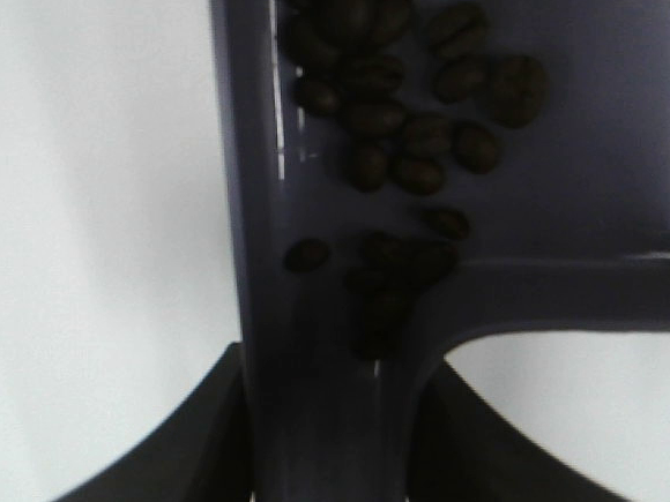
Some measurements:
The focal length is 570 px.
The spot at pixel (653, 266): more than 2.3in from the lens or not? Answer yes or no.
yes

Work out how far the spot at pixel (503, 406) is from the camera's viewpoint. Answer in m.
0.200

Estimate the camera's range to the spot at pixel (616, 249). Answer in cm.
12.1

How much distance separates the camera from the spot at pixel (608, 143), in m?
0.116

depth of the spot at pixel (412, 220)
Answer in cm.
12.0

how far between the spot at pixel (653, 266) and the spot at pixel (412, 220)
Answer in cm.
5.1

